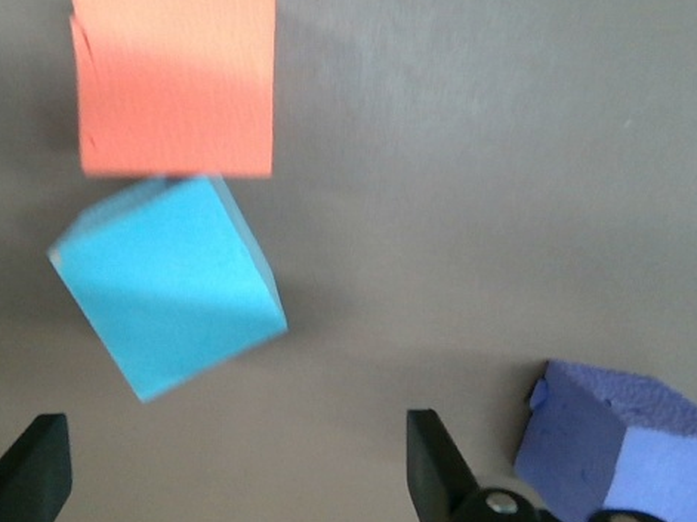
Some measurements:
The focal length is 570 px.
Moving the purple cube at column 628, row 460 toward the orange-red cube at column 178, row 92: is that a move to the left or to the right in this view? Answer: Left.
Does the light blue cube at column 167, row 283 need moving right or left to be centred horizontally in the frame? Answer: Right.
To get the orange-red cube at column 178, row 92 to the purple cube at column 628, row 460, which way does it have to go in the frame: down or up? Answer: Down.
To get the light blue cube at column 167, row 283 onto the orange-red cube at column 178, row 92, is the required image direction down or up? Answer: Up.
